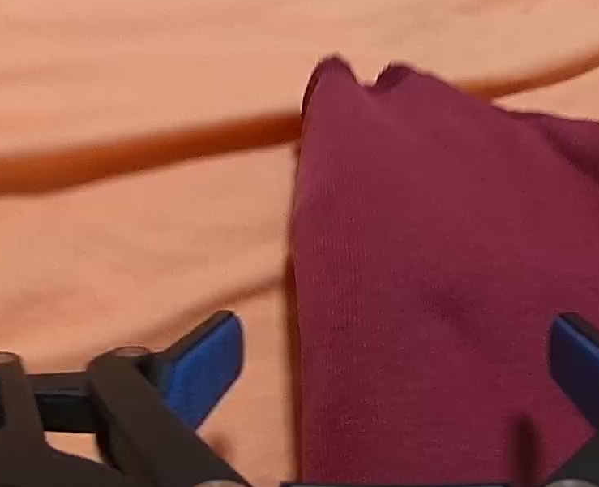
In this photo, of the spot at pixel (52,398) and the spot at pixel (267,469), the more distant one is the spot at pixel (267,469).
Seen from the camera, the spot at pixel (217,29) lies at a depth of 35.3 cm.
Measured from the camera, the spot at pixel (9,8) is 32.6 cm away.
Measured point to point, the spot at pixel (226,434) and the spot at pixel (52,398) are 11.4 cm apart.
